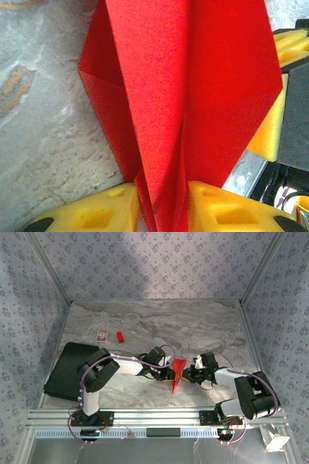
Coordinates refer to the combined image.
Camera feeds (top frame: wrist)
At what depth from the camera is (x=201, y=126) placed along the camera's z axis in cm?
8.4

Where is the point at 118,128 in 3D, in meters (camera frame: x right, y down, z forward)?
(-0.012, 0.004, 0.077)

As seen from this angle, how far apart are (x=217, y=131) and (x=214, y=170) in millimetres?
16

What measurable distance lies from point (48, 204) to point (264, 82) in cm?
7.6

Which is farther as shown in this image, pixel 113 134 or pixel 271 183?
pixel 271 183

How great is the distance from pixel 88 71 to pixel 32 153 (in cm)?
2.7

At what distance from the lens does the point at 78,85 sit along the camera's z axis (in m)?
0.068

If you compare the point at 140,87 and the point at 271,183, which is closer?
the point at 140,87

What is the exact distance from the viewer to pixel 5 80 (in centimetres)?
5.4

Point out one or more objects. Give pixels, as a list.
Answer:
- red folds (174, 84)

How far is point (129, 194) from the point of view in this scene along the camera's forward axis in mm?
79

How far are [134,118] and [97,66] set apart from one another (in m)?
0.019

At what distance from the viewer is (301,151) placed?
9.1 cm

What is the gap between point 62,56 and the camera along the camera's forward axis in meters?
0.062

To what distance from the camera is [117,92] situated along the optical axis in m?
0.070

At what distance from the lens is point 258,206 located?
0.226 ft

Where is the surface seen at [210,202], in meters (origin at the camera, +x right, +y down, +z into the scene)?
(0.017, 0.027, 0.071)

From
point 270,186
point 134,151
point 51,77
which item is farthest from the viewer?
point 270,186
